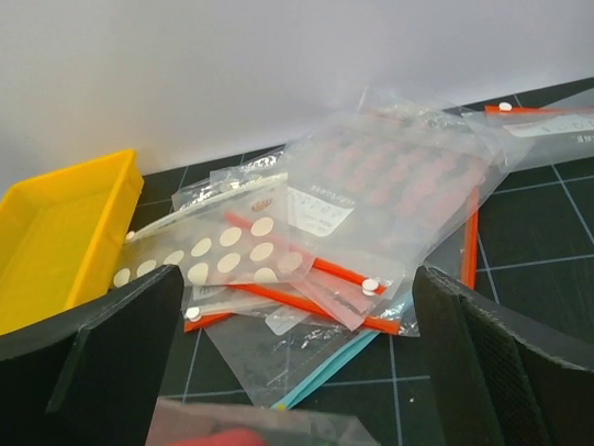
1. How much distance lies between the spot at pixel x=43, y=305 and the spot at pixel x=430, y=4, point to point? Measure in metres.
0.665
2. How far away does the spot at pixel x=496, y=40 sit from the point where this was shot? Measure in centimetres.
59.0
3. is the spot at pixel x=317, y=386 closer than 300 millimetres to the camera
No.
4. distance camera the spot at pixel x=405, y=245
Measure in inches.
18.5
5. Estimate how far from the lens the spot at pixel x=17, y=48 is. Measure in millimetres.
641
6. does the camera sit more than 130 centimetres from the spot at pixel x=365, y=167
No.
